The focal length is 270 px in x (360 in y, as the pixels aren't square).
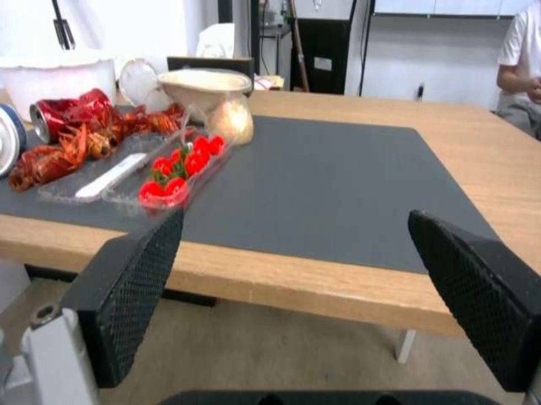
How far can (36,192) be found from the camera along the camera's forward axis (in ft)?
1.170

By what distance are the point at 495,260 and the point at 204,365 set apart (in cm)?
106.9

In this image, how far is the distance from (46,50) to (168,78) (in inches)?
24.78

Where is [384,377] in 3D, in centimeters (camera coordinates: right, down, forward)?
(41.7, 47.5, 99.2)

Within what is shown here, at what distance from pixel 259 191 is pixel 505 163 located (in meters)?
0.402

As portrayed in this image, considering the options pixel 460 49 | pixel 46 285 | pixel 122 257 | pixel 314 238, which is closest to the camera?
pixel 122 257

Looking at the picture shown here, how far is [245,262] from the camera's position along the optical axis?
26.1 centimetres

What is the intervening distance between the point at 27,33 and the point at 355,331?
1423 millimetres

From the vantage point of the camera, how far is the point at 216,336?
1100 mm

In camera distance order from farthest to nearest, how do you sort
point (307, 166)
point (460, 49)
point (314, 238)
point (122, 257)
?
point (460, 49) → point (307, 166) → point (314, 238) → point (122, 257)

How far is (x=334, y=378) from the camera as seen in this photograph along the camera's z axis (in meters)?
0.986

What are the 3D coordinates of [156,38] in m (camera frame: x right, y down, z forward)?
(-0.328, -0.361, 0.790)

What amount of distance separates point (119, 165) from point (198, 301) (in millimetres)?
879

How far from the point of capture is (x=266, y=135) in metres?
0.528

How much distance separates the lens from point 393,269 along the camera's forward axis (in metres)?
0.252

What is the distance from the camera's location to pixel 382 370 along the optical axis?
3.311 feet

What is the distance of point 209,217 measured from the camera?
1.044ft

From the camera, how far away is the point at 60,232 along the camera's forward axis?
0.973 ft

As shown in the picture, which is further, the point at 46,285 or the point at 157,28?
the point at 46,285

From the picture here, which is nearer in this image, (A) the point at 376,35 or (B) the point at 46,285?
(B) the point at 46,285

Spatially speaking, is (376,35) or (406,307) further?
(376,35)

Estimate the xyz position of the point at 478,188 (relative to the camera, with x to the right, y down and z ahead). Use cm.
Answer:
(28.6, -1.6, 37.1)

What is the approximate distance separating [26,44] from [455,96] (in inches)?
124.95
